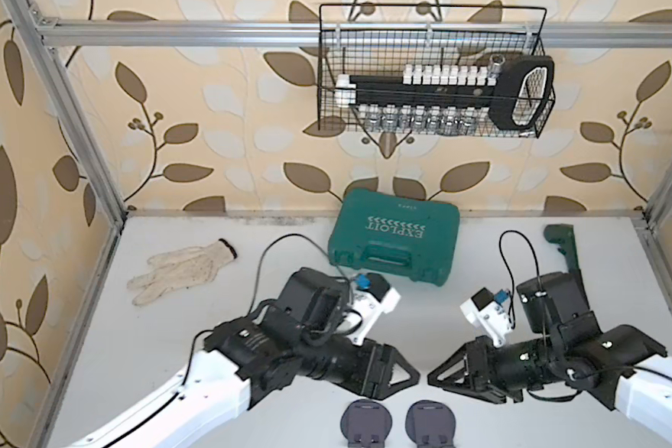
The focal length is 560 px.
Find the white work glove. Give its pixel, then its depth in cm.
(187, 267), 112.7 cm
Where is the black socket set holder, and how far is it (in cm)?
(430, 98), 85.5 cm
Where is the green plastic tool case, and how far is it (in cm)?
(370, 228), 113.5 cm
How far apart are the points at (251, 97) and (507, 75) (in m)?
0.470
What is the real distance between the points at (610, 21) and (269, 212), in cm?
74.4
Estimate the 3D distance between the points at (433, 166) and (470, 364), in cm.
58.4
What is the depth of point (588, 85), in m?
1.017
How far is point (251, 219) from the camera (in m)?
1.219
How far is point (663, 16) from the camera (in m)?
0.922
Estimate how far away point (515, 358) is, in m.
0.684
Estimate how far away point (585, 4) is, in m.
0.905
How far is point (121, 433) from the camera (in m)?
0.467
